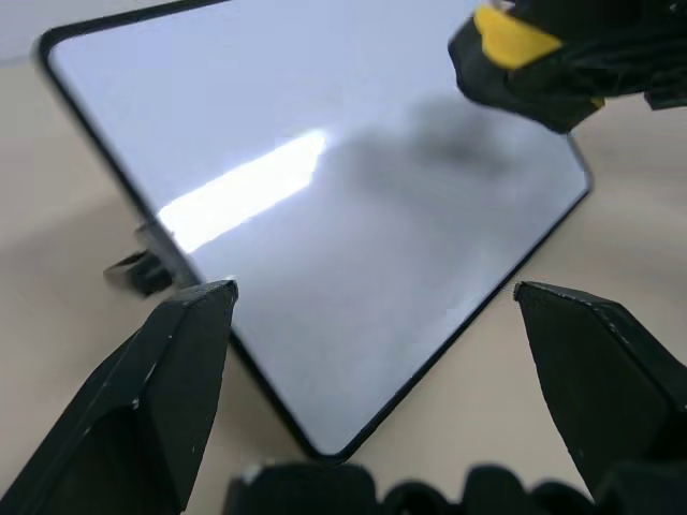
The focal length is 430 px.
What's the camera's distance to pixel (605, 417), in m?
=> ~0.070 meters
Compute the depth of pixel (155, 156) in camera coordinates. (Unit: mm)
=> ~153 millimeters
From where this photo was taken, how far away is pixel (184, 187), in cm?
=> ~15.6 centimeters
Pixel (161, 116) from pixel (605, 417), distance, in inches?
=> ~6.4 inches
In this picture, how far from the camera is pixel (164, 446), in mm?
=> ~63 millimeters
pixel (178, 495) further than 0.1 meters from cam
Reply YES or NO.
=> NO
